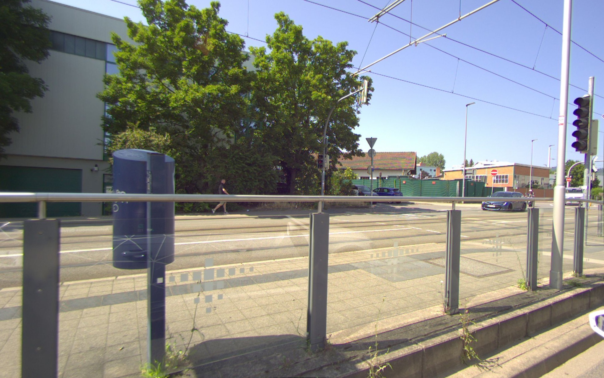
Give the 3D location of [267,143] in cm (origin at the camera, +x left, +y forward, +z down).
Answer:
(198, 1672, -246)

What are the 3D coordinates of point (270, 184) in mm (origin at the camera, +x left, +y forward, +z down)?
(1947, 17691, -382)

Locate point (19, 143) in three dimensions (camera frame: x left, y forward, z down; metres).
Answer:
(15.34, 16.70, -2.48)

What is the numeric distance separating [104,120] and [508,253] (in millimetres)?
17733

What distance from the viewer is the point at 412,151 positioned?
5239 centimetres

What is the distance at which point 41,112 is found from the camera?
1712 cm

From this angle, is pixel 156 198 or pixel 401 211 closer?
pixel 156 198

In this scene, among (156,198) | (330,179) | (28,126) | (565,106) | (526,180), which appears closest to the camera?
(156,198)

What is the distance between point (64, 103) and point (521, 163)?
6156 centimetres

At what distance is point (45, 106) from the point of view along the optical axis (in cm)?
1720

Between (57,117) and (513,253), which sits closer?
(513,253)

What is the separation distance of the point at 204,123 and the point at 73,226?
6.95 m

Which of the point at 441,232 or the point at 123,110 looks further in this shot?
the point at 123,110

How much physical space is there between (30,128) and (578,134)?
2378cm

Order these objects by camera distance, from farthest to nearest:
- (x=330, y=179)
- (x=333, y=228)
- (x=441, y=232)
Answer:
(x=330, y=179) > (x=333, y=228) > (x=441, y=232)

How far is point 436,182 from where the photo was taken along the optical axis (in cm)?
3075

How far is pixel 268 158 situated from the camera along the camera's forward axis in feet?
54.2

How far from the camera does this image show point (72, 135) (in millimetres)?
17849

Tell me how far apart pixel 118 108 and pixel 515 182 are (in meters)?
57.6

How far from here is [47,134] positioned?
17285mm

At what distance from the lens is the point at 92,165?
1834 centimetres

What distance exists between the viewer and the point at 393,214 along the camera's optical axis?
51.3ft

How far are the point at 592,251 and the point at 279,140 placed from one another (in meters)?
13.7
